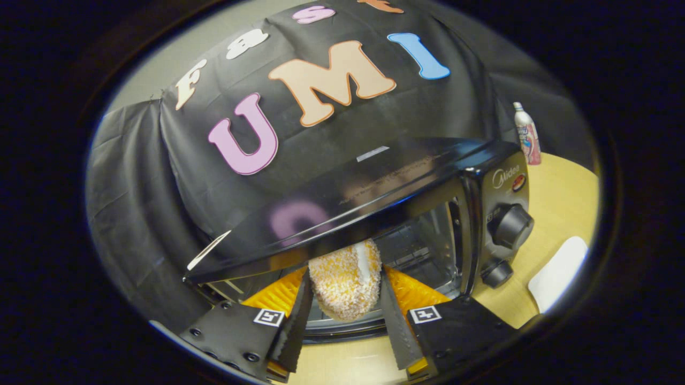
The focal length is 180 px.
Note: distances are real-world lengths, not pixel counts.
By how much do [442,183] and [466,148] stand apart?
5.9 centimetres

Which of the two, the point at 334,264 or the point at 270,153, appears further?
the point at 270,153

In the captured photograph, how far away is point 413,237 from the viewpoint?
0.295 meters

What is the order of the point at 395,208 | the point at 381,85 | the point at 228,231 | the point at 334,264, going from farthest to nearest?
the point at 228,231, the point at 381,85, the point at 334,264, the point at 395,208

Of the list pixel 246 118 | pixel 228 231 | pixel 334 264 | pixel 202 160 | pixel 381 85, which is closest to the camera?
pixel 334 264

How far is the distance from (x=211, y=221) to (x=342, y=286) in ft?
2.800

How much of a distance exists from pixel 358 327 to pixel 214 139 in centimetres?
81.2

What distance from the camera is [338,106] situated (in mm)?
481

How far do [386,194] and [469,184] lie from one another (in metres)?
0.049

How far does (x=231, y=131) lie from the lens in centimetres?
51.7

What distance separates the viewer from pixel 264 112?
19.19 inches

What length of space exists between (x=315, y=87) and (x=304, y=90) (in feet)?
0.125

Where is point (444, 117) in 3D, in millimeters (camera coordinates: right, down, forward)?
(348, -332, 486)

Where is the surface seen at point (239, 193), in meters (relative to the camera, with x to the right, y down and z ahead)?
(-0.434, -0.027, 0.615)

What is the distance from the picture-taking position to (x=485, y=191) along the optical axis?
76 millimetres

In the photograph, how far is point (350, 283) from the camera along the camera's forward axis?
105 mm

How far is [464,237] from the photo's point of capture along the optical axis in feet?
0.347

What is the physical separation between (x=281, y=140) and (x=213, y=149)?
0.334 metres

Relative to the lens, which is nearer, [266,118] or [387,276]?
[387,276]

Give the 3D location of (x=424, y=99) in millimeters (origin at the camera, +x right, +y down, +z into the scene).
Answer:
(265, -393, 461)

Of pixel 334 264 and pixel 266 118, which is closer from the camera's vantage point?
pixel 334 264

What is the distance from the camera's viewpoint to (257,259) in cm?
9.1

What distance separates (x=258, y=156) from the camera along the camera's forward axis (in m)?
0.556
